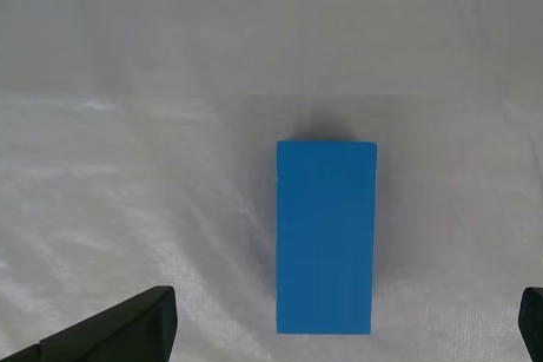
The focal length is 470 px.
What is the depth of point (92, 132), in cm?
21.3
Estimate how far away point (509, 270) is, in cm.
21.9
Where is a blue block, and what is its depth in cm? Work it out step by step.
Pixel: (326, 178)
Endpoints: (326, 142), (326, 333)
Size in the image = 333 − 142 = 191 px
Physical size ≈ 7.8 cm
Distance from the camera = focal length × physical size ÷ size in the image = 470 × 7.8 ÷ 191 = 19.2 cm
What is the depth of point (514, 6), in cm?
20.3
